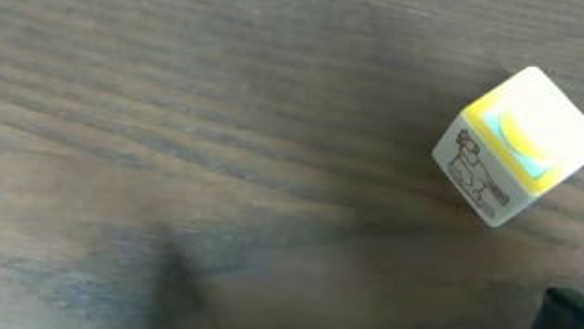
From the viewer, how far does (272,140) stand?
19.7 centimetres

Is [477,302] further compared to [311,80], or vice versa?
[311,80]

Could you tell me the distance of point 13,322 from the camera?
171mm

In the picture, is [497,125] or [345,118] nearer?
[497,125]

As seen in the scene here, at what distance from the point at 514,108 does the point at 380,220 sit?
51mm

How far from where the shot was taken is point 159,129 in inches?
7.69

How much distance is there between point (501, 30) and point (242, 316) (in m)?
0.135

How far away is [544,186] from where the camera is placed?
0.545 ft

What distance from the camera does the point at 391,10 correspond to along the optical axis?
0.220m

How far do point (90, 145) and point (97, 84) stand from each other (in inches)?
0.88

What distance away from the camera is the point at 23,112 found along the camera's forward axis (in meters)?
0.194

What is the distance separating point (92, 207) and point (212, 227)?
0.038 metres

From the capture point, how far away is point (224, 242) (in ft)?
0.604

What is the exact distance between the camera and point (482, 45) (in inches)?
8.53

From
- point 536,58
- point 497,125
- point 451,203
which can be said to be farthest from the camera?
point 536,58

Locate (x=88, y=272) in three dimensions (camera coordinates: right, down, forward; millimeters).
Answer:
(-60, 32, 178)

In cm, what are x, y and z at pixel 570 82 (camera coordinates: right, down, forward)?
(9.6, -2.9, 21.4)

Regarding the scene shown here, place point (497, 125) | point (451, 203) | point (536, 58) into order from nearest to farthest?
point (497, 125)
point (451, 203)
point (536, 58)

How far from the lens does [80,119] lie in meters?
0.194

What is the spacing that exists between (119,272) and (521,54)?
154 mm

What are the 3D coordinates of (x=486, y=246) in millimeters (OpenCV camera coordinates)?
(58, 24, 190)

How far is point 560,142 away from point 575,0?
8.8 cm

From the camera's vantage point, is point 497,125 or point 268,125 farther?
point 268,125
